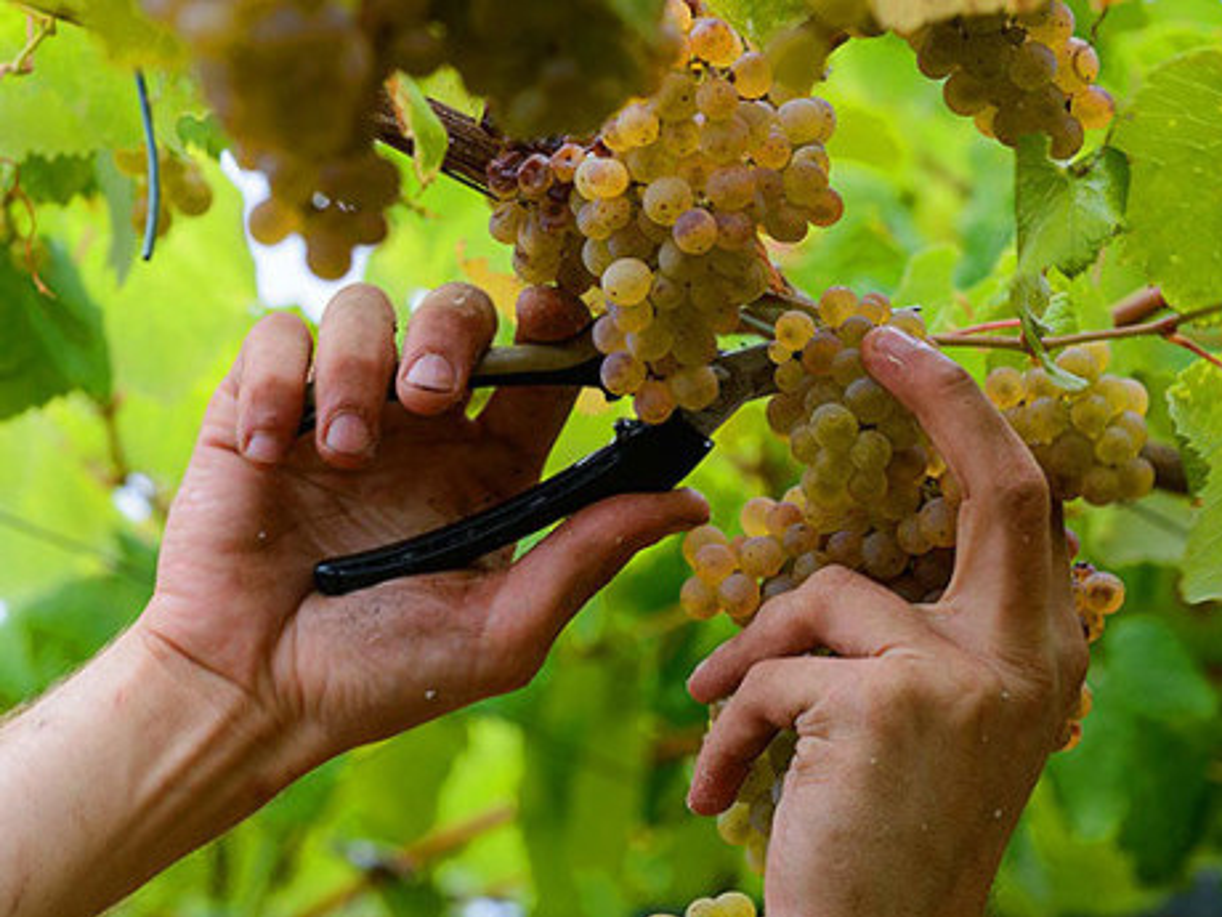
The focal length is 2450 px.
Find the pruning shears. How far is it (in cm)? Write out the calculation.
Location: (572, 485)
Edge pixels: (317, 586), (769, 362)
Apparent span = sqrt((769 - 317)**2 + (586 - 362)**2) = 504 px
Physical span ~ 12.9 cm
Depth = focal length * physical span / apparent span = 2450 * 12.9 / 504 = 62.7 cm
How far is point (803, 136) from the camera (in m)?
0.590
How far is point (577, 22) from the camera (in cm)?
42.6
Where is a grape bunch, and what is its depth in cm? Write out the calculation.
Location: (1079, 426)
Edge pixels: (997, 368), (1148, 490)
Apparent span = sqrt((1148 - 997)**2 + (490 - 368)**2) = 194 px
Physical span ~ 5.0 cm
Depth = focal length * physical span / apparent span = 2450 * 5.0 / 194 = 63.1 cm
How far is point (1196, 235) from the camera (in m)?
0.649
